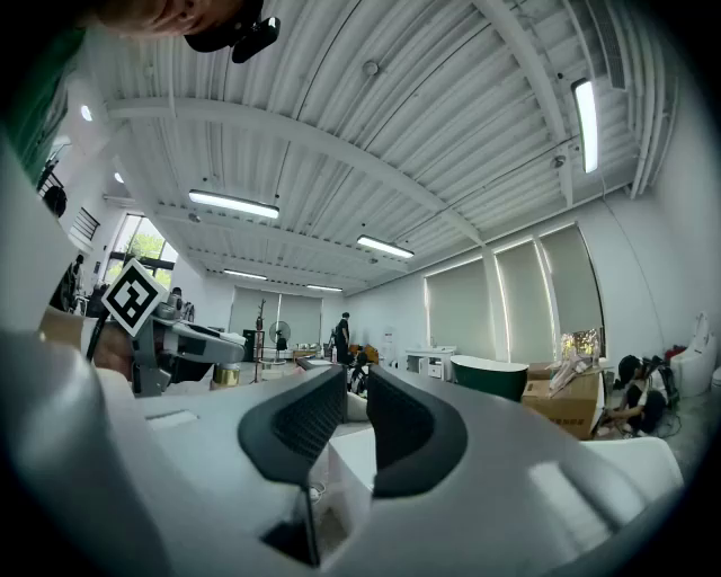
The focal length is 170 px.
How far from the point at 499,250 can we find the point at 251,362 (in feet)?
24.460

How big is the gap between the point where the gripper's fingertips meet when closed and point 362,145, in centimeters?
204.7

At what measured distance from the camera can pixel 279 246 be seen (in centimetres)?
360.1

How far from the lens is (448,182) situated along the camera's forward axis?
1.884 meters

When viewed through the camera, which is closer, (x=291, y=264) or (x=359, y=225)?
(x=359, y=225)

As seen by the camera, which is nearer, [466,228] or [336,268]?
[466,228]

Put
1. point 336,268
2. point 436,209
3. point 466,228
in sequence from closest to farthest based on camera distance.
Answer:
point 436,209, point 466,228, point 336,268

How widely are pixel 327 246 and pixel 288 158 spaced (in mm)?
1875

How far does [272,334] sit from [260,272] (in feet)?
7.469

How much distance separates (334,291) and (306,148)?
5455 mm

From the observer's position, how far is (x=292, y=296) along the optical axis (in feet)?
20.501

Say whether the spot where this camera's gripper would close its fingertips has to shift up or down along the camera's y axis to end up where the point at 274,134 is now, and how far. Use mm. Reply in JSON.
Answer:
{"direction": "up", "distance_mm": 1385}

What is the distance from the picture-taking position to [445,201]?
87.36 inches

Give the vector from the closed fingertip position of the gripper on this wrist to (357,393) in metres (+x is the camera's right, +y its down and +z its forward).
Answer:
(0.063, 1.593, 2.087)

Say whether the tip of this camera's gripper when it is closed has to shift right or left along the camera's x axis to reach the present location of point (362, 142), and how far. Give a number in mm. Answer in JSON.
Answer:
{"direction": "right", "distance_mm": 95}

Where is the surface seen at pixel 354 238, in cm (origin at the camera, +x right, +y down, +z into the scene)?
(1.0, -82.9, 330.8)

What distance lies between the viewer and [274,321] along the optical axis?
5856 millimetres

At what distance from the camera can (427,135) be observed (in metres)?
1.340

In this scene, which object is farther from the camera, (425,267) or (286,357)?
(286,357)

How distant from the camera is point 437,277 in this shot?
12.946ft

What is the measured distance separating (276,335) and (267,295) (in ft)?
4.854

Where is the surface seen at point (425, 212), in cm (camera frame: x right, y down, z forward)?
(114.0, -108.1, 249.2)

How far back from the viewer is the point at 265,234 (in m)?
2.832

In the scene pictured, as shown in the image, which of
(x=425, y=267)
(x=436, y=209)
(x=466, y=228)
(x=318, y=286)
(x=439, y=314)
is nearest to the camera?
(x=436, y=209)

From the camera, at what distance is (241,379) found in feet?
10.305

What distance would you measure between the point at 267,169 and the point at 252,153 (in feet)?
0.895

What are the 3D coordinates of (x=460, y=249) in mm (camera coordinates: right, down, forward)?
(2225, -639, 3194)
